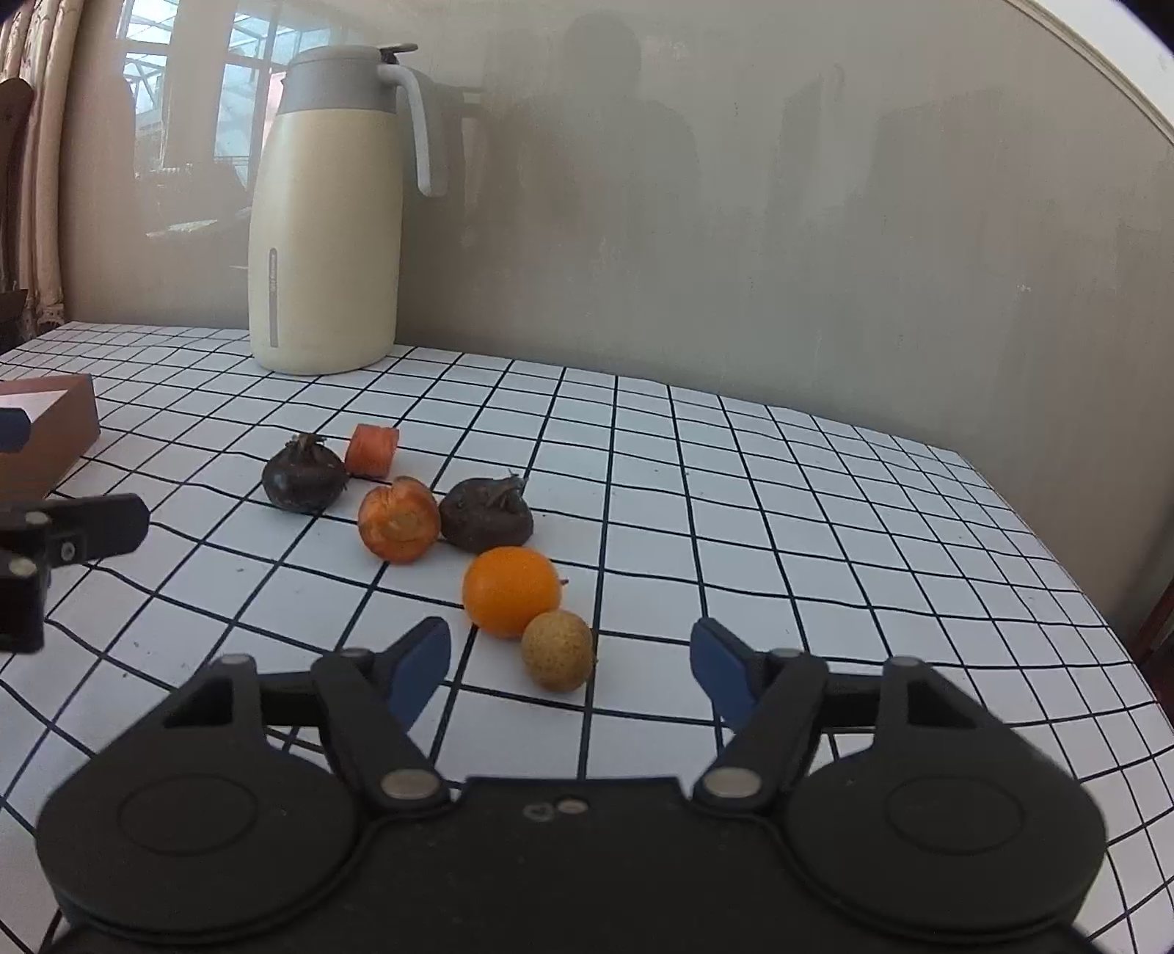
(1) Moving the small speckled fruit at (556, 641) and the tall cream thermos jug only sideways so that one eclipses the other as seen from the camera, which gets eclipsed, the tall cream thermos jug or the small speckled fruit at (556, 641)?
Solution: The tall cream thermos jug.
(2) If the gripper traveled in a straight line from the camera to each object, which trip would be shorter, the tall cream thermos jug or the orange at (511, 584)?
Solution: The orange.
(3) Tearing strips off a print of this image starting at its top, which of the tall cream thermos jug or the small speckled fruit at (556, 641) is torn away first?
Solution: The tall cream thermos jug.
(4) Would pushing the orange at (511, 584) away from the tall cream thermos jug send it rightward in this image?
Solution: Yes.
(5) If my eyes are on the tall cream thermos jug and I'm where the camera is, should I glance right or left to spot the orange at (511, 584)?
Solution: Right.
